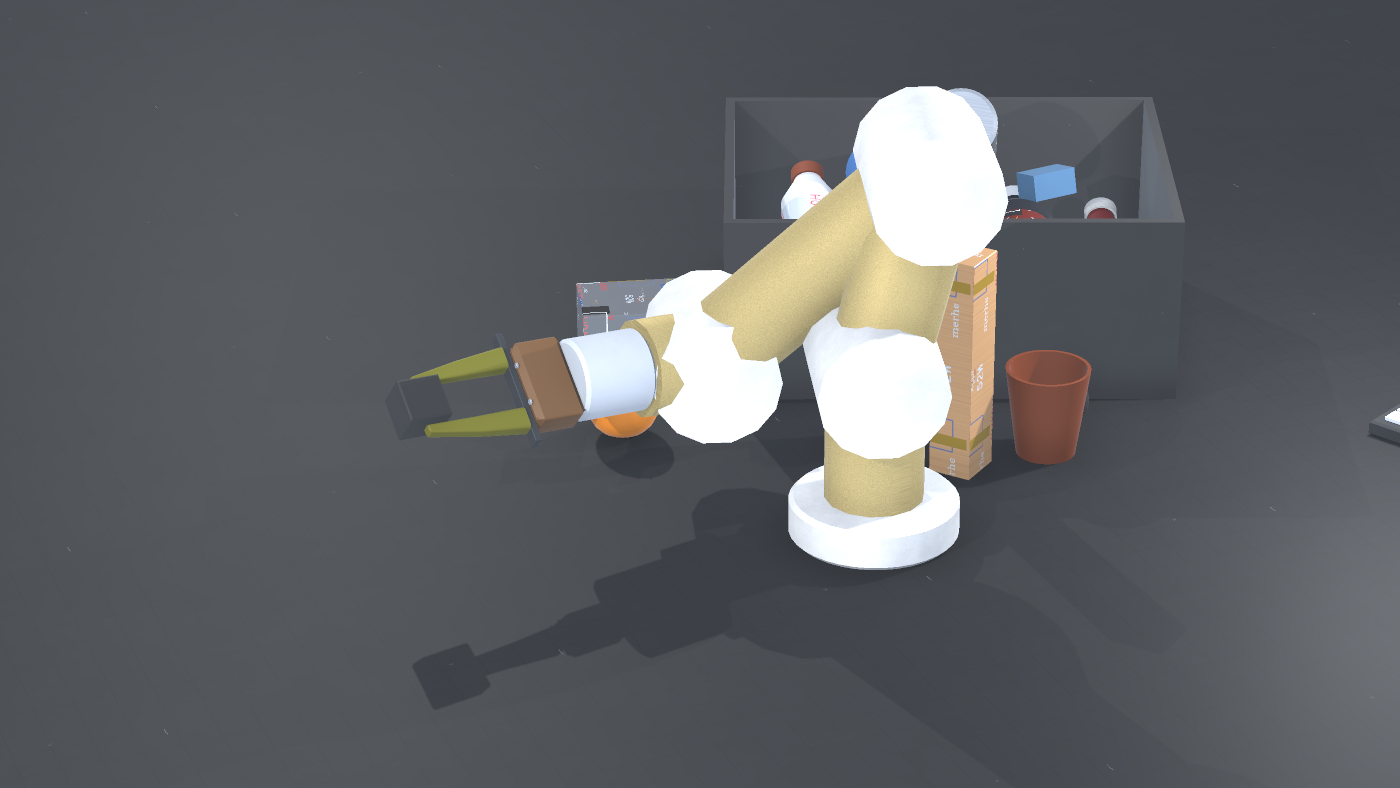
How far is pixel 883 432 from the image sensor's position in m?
3.01

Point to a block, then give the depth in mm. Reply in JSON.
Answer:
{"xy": [1046, 182], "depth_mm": 3427}

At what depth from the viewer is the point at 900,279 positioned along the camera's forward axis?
9.756 feet

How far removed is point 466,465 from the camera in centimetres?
323.0

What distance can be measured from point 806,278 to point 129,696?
0.63 metres

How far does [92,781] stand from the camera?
9.085 ft

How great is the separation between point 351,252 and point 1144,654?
3.433ft

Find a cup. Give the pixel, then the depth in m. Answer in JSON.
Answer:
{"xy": [1047, 403], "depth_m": 3.189}

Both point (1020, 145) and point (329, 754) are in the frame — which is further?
point (1020, 145)

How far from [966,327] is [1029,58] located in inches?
40.50

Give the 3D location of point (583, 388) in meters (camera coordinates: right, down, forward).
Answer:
(-0.095, -0.004, 3.072)

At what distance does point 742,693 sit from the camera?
2.88 metres

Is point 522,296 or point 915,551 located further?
point 522,296

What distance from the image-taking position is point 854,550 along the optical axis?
3045 mm

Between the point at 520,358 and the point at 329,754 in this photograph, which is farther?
the point at 520,358

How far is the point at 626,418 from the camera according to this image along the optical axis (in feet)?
10.64

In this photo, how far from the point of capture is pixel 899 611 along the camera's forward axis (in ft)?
9.82

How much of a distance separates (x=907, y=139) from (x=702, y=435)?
0.35 meters

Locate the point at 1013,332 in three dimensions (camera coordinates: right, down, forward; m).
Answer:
(0.276, -0.054, 3.312)
